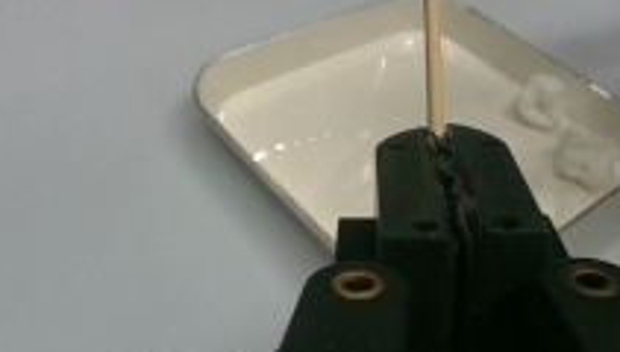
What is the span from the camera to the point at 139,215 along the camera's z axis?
0.761ft

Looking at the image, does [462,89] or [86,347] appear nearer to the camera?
[86,347]

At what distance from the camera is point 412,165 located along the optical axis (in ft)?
0.310

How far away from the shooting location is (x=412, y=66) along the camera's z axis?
0.993 feet

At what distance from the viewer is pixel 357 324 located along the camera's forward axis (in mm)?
66

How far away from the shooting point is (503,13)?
0.346 meters

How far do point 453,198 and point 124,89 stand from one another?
0.223 m

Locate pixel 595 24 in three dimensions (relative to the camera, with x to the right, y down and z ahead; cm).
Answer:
(16.2, -8.6, 34.3)

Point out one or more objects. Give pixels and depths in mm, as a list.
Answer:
- tray (254, 110): 273 mm

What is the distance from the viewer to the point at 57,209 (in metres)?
0.232

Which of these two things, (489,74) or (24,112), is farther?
(489,74)

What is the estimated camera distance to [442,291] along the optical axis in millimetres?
77

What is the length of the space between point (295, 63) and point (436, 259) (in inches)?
8.85

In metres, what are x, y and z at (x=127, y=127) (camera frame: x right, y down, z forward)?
(-0.072, -0.020, 0.265)

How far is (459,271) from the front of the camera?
0.256 ft

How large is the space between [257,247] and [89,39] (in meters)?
0.149

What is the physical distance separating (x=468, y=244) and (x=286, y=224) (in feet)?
0.514

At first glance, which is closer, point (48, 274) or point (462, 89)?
point (48, 274)
